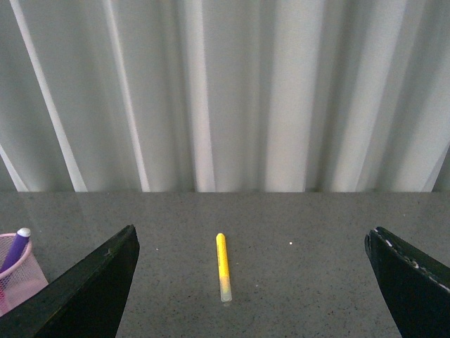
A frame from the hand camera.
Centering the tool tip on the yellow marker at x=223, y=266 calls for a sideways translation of 1.2 cm to the left.
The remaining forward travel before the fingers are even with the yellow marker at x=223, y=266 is 23.4 cm.
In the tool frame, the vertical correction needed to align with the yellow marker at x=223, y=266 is 28.2 cm down.
